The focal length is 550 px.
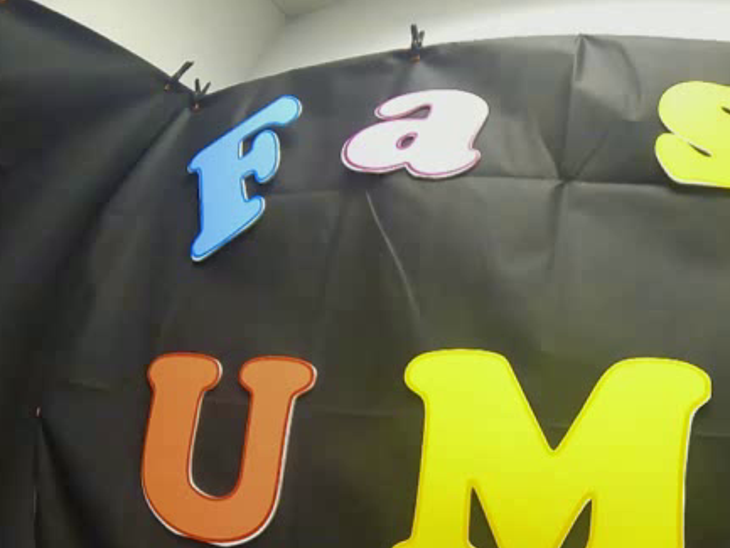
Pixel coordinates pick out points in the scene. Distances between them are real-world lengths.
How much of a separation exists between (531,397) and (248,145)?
78.6 cm

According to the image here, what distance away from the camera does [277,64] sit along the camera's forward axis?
1275 mm

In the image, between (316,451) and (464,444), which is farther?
(316,451)

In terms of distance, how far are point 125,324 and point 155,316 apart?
0.243ft

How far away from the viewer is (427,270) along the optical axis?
687mm

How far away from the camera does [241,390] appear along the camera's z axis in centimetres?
71.2

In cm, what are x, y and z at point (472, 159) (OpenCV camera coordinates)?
(14.3, -19.3, 76.5)

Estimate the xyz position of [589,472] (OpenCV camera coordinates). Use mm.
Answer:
(223, 227, 472)

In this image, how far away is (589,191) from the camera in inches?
26.39

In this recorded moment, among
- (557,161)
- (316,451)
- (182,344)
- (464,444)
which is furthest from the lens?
(182,344)

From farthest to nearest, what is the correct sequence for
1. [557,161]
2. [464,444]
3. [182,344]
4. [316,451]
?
[182,344] → [557,161] → [316,451] → [464,444]

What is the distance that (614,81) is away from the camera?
2.520ft

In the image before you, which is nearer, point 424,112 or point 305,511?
point 305,511

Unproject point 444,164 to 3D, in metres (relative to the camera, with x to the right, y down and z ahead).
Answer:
(0.104, -0.184, 0.777)

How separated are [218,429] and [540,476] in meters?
0.440

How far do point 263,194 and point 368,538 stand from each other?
2.093ft

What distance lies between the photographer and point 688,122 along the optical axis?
0.677 m

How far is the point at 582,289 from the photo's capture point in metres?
0.590

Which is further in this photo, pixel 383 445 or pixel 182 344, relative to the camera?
pixel 182 344

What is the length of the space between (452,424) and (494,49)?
742 millimetres

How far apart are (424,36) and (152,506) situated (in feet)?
3.495

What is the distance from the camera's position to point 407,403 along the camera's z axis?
602mm

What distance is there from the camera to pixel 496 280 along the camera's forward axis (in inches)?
25.20
